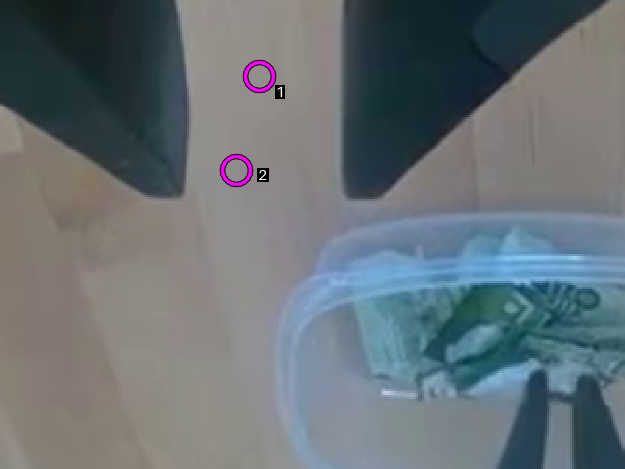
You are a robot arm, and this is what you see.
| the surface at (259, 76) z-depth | 12 in |
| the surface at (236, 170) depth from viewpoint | 12 in |
